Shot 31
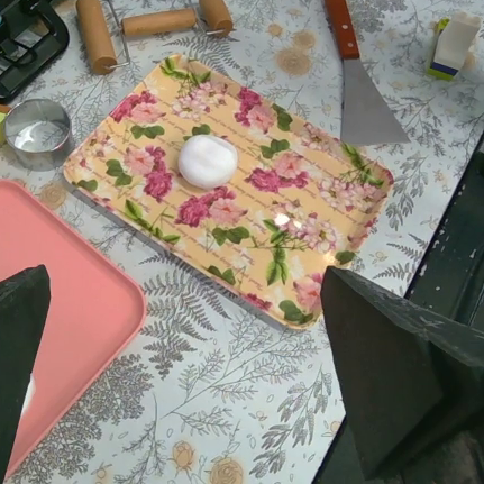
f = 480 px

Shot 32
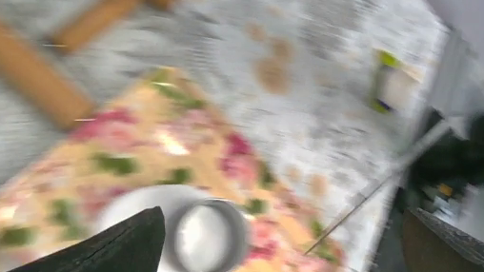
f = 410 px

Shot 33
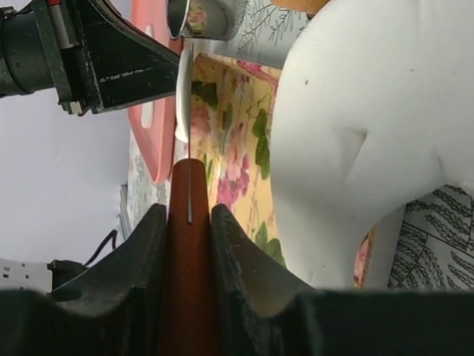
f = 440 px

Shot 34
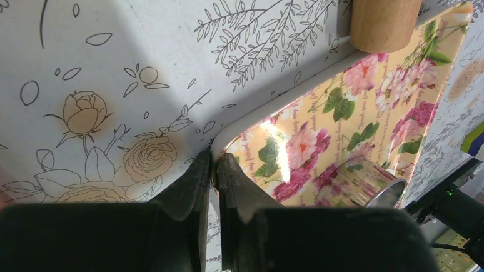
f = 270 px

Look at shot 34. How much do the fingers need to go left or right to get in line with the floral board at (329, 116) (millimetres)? 76 mm to the right
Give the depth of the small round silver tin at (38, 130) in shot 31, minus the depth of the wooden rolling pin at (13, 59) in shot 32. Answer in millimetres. 227 mm
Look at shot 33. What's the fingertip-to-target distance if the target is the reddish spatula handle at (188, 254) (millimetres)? 33 mm
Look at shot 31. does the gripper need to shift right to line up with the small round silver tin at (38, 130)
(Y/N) N
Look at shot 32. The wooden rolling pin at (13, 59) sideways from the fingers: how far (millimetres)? 206 mm to the left
